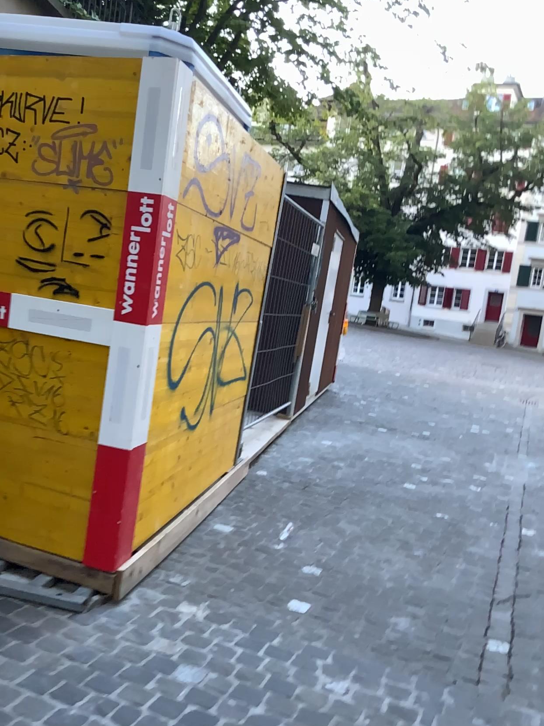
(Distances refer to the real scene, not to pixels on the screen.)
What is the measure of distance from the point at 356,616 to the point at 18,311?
6.52 feet

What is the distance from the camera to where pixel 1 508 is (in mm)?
3044

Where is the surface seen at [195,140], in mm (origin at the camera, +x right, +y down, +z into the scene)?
(-329, -953, 2999)

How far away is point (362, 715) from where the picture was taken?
7.56 feet

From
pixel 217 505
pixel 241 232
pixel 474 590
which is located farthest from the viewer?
pixel 217 505

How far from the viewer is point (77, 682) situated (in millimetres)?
2247

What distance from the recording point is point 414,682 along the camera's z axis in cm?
259

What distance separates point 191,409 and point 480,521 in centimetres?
235

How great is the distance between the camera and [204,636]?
2708 millimetres

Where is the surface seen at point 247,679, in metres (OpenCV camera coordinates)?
(-0.09, 1.11, 2.45)

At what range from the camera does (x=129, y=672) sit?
2.35m

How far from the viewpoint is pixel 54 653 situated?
239 centimetres

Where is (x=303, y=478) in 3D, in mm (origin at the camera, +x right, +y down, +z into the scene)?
(225, 828, 4979)

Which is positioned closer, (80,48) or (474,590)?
(80,48)

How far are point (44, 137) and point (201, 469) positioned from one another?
6.42 feet

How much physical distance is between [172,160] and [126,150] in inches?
7.1

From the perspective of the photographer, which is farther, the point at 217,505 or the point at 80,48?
the point at 217,505

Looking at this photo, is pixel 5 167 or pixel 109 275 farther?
pixel 5 167

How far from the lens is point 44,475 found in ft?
9.60

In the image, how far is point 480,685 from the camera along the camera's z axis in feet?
8.55

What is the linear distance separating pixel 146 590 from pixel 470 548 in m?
2.19

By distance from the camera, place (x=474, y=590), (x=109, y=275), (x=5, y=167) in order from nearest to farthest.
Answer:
(x=109, y=275), (x=5, y=167), (x=474, y=590)

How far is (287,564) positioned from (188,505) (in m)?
0.64
